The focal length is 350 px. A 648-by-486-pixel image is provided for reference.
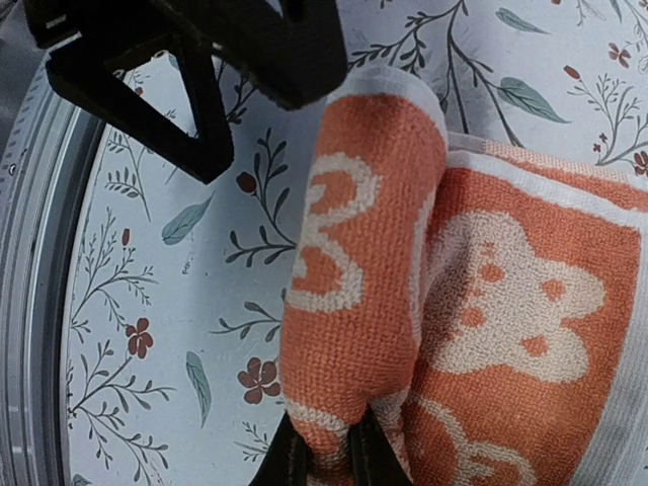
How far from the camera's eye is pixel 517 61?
117mm

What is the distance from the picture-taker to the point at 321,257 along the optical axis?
0.255 feet

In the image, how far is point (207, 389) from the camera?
12.5cm

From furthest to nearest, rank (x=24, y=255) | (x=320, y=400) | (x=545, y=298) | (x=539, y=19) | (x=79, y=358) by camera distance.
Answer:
(x=24, y=255), (x=79, y=358), (x=539, y=19), (x=545, y=298), (x=320, y=400)

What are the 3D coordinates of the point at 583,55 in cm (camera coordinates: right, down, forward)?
(11.6, -8.3, 10.9)

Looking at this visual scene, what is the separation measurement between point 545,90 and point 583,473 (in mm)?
145

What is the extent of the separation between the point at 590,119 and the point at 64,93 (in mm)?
203

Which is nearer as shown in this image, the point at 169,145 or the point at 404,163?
the point at 404,163

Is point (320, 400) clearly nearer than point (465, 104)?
Yes

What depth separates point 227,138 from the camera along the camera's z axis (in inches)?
4.69

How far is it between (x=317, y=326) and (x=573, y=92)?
0.136 m

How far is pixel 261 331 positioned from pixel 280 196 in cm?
5.2

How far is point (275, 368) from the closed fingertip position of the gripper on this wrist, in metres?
0.034

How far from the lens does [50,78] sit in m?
0.088

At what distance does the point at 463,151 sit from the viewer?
110 millimetres

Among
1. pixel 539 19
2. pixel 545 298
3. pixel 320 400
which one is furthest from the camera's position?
pixel 539 19

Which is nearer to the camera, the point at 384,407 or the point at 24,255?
the point at 384,407

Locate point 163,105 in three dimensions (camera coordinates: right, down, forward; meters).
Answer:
(-0.085, -0.071, 0.159)

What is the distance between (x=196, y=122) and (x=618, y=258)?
15.6 centimetres

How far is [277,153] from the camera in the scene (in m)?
0.136

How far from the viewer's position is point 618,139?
0.101 metres

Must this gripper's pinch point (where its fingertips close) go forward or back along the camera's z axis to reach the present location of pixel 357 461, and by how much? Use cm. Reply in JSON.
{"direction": "back", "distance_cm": 3.1}

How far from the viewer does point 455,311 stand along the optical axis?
10.1cm

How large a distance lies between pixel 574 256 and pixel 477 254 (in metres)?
0.035

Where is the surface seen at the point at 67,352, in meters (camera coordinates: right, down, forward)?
(-0.145, 0.063, 0.150)

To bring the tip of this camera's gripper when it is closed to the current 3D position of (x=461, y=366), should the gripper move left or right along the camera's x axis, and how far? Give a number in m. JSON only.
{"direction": "right", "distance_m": 0.041}

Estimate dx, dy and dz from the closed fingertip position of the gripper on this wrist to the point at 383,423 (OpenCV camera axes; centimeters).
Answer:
(1.5, -0.2, -0.8)
